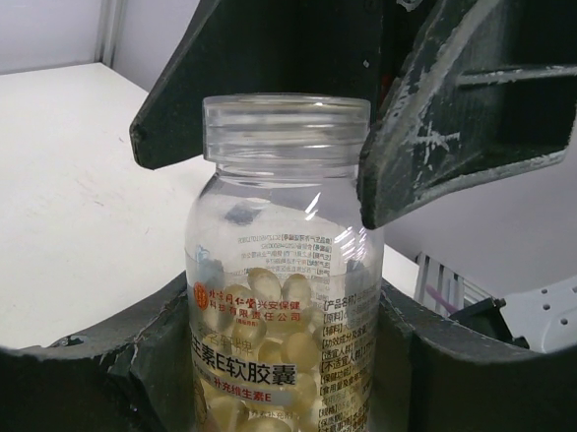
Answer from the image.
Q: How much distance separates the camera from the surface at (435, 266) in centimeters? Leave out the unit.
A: 68.7
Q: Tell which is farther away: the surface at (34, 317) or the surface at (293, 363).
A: surface at (34, 317)
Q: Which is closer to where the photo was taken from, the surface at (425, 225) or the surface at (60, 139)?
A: surface at (60, 139)
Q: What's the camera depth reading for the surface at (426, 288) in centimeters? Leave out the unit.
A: 61.8
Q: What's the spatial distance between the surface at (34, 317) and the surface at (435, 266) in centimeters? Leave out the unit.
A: 60.1
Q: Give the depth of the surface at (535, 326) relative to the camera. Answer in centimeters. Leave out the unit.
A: 33.8
